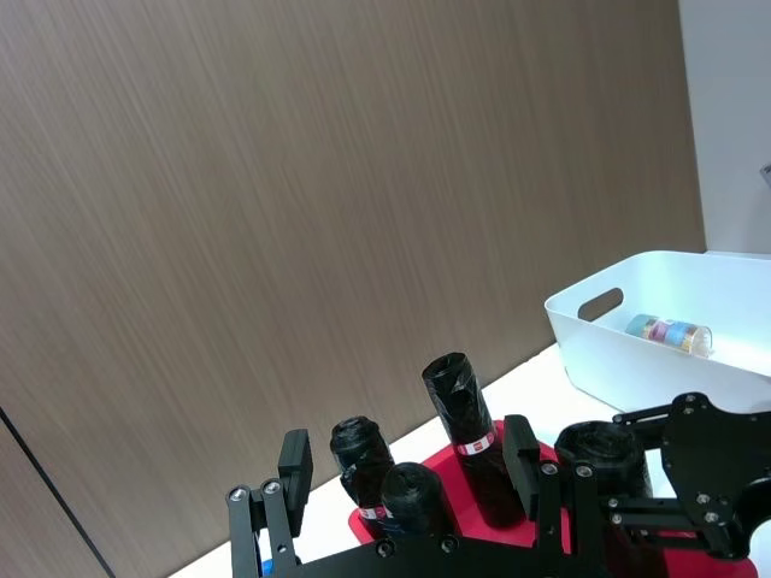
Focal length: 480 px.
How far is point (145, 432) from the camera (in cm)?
48.3
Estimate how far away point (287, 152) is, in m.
0.510
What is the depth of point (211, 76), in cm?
46.8
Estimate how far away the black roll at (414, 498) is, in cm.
29.2
